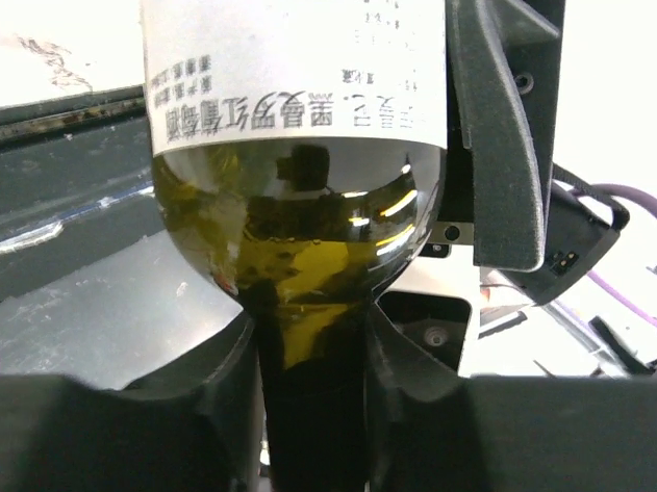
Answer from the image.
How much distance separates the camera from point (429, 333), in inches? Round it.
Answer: approximately 6 inches
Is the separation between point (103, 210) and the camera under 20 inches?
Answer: yep
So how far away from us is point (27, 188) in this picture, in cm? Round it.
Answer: approximately 23 centimetres
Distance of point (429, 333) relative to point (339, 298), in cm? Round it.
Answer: approximately 8 centimetres
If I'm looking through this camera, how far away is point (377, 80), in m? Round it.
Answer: approximately 0.08 metres
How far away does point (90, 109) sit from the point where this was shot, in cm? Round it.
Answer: approximately 23 centimetres
